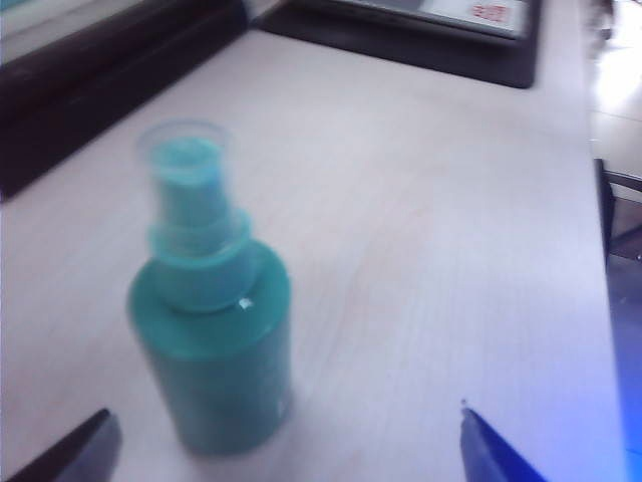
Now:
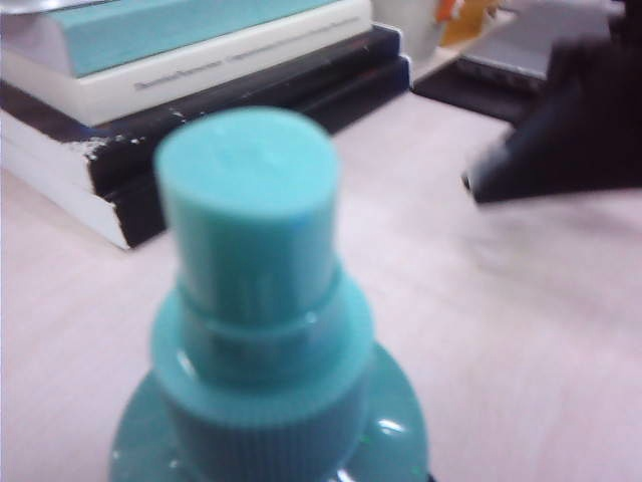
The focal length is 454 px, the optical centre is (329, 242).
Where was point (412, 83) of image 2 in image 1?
[255, 21]
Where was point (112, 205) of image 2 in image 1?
out of view
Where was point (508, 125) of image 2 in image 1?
[339, 53]
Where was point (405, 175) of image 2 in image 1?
[251, 107]
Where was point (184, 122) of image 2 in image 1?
[28, 79]
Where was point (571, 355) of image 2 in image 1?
[376, 225]
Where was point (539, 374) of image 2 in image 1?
[352, 241]
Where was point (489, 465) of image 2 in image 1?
[313, 302]
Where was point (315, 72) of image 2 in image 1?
[152, 19]
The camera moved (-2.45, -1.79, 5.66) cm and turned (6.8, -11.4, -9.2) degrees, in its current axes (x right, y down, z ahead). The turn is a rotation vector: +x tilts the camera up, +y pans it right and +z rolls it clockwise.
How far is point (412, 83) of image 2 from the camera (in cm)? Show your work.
In image 1: (255, 21)
Lens distortion: small
Corrected for the turn = (255, 21) rotated by (-6.8, 11.4, 9.2) degrees = (377, 84)
Disparity in x = 377 - 412 = -35 px
Pixels from centre = 377 - 329 = 48 px
Depth = (focal length · move right - pixels from centre · move ahead) / disparity = (454 · (-2.45) - 48 · 5.66) / (-35) = (-1112.3 - 271.68) / (-35) = -1383.98 / (-35) = 39.5 cm
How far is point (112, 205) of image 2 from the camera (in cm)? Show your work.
In image 1: out of view, so can't triangulate
Estimated depth ≈ 20.7 cm
